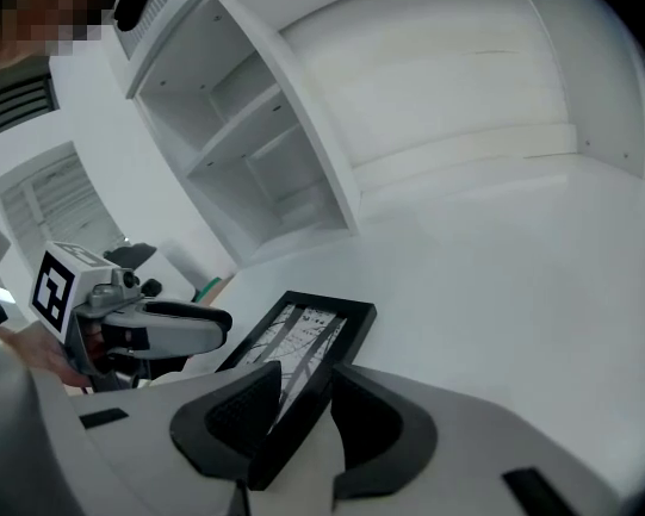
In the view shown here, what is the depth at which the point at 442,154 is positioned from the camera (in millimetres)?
378

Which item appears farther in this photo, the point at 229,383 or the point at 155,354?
the point at 155,354

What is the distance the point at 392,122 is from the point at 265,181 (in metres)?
0.39

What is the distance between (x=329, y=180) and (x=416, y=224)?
142 millimetres

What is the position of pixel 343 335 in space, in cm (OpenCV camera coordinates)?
(1.8, 6.2, 13.7)

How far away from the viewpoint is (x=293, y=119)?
14.31 inches

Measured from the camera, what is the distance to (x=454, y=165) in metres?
0.38

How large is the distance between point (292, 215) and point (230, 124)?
1.113ft

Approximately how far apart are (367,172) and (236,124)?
1.062 ft

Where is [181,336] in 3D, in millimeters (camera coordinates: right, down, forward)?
(-111, 61, 110)

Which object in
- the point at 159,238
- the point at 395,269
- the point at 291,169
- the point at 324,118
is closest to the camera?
the point at 395,269

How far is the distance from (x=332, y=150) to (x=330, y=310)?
0.25m

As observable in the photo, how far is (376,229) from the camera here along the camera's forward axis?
0.29 meters

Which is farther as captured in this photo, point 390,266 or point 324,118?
point 324,118

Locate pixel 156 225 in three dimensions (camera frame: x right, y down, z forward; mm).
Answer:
(-949, -209, 797)

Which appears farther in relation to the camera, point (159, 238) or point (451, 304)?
point (159, 238)

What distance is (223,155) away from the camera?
331mm

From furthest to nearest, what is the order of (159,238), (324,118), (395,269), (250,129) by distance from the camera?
(159,238)
(324,118)
(250,129)
(395,269)

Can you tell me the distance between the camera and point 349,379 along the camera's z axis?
7.8 cm

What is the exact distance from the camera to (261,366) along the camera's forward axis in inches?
3.58

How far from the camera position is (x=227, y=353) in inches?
7.36

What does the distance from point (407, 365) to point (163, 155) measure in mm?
518

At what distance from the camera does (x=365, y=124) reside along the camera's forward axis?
0.40 m
